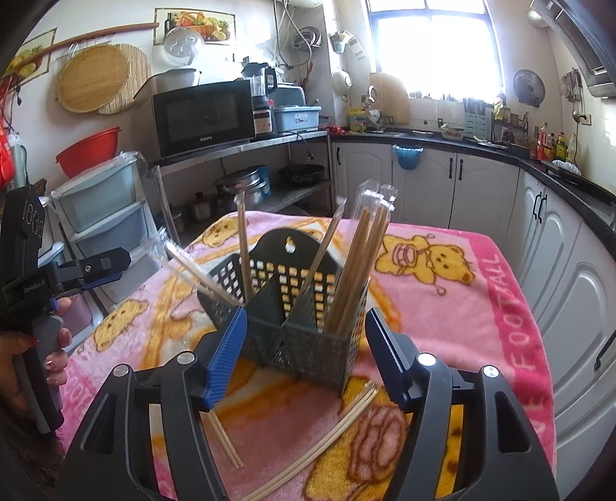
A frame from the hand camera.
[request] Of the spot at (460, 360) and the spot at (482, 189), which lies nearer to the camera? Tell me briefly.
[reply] The spot at (460, 360), it seems.
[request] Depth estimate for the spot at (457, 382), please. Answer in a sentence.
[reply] The camera is 0.064 m from the spot at (457, 382).
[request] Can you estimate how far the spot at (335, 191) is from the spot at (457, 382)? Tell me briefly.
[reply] Looks like 1.691 m.
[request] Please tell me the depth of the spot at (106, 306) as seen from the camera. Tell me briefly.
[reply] About 0.668 m.
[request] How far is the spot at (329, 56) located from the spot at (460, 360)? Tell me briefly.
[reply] Around 2.028 m, point to point.
